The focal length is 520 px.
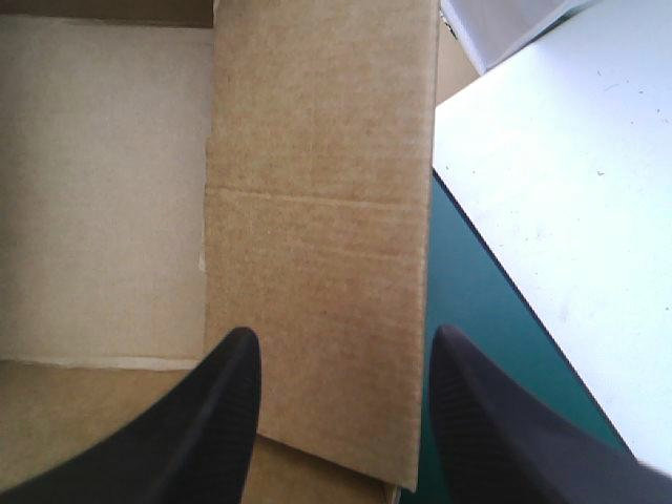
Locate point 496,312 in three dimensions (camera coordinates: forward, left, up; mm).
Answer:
(280, -87, -46)

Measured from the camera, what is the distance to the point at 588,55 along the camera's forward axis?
0.284 m

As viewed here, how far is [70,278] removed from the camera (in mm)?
272

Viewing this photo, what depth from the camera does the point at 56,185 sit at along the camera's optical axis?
266 millimetres

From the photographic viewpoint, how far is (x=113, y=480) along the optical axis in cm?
6.4

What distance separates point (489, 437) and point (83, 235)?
0.798ft

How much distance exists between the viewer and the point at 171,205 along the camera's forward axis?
26.5 cm

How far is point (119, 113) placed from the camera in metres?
0.264

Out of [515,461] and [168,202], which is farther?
[168,202]

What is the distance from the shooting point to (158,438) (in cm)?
7.5

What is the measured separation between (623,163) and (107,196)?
27.3 centimetres

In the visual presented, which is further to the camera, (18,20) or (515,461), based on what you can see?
(18,20)

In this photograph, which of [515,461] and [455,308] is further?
[455,308]

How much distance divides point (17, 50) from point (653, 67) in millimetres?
333

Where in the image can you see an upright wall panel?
(314,210)

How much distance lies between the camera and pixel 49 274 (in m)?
0.272

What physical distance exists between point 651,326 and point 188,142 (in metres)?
0.265

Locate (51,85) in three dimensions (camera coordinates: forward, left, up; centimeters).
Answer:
(26.5, 14.3, 7.2)
